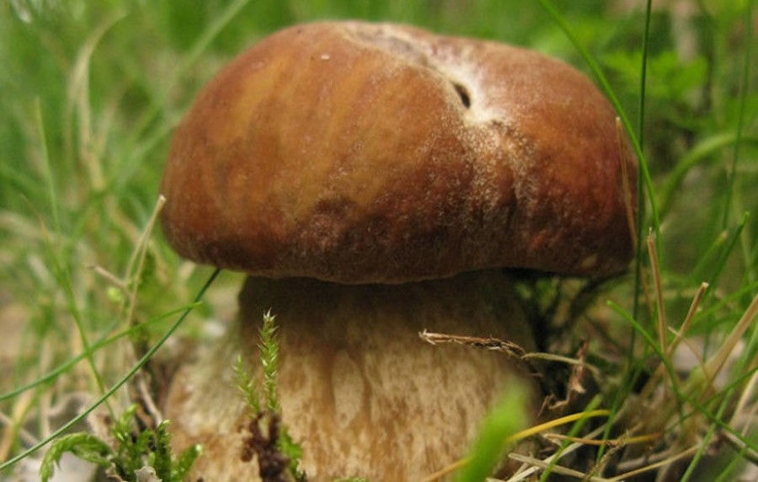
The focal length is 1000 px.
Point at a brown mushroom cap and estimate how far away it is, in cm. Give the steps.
Location: (397, 160)
Opposite edges: (171, 153), (632, 167)
Size in the image = √((632 − 171)² + (167 − 153)²) = 461 px
Physical size ≈ 9.2 cm
Distance = focal length × physical size / size in the image = 1000 × 9.2 / 461 = 20.0 cm
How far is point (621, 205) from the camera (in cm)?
21.0
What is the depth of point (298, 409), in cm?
21.2
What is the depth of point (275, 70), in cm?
20.7
